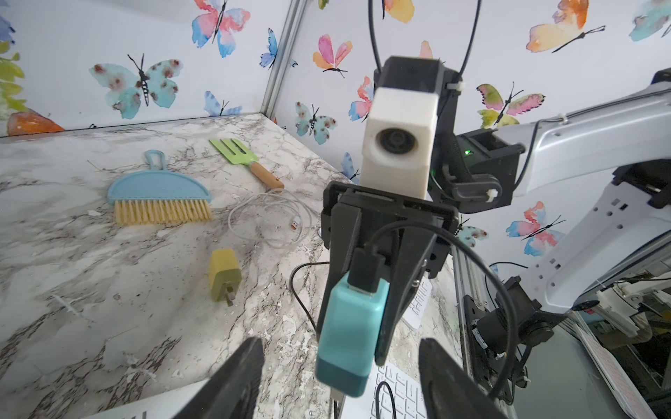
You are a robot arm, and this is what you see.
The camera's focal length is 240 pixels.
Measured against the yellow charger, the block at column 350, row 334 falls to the right in the image.
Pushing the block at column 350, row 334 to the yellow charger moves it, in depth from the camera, farther
